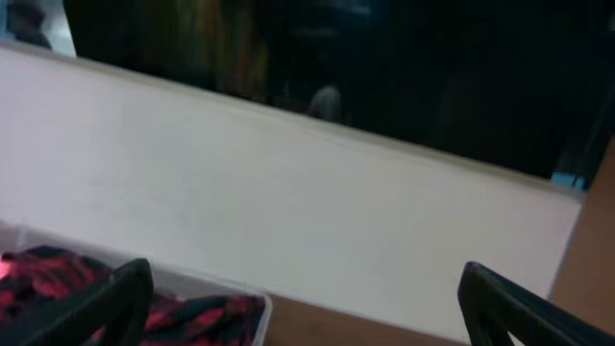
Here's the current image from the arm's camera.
Please tell me the depth of the spot at 604,177 as seen from the camera. Report lengths in metres.
Answer:
Around 0.601m.
Please give distance of the white wall at 289,183 from the spot at 604,177. Report lengths in metres.
Answer:
Around 0.616m.
Can you tell how far the white wall at 289,183 is from the camera? Report lengths in metres.
Answer:
Around 0.639m.
What depth would a depth sensor at the camera report for the spot at 322,328? Report lengths in metres.
Answer:
Around 0.606m.
What's the camera depth reading for the spot at 302,177? Report lengths in metres.
Answer:
Around 0.637m.
Looking at this photo, what's the depth of the spot at 230,141? Report lengths in metres.
Answer:
Around 0.630m.
How far is the spot at 374,268 from where the picture was taken? Report lengths in metres.
Answer:
Around 0.660m.
